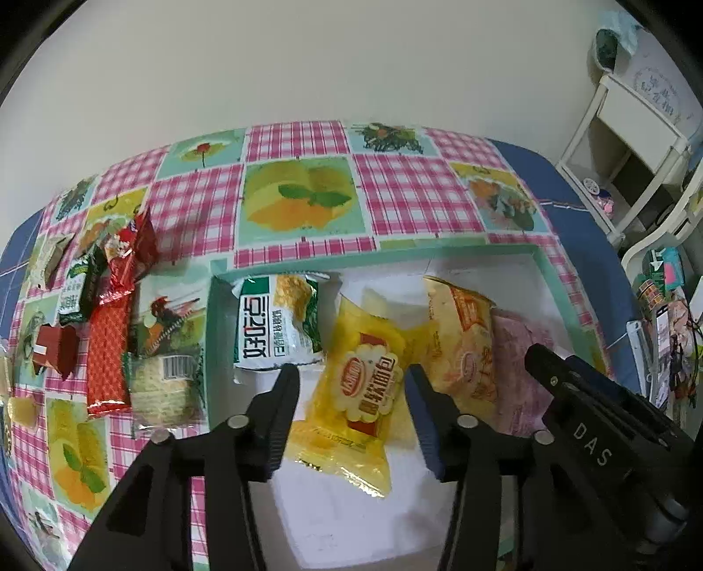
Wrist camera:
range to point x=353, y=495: 14.1 cm
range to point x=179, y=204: 23.3 cm
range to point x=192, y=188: 24.4 cm
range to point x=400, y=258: 20.2 cm
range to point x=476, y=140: 35.0 cm
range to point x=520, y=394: 14.5 cm
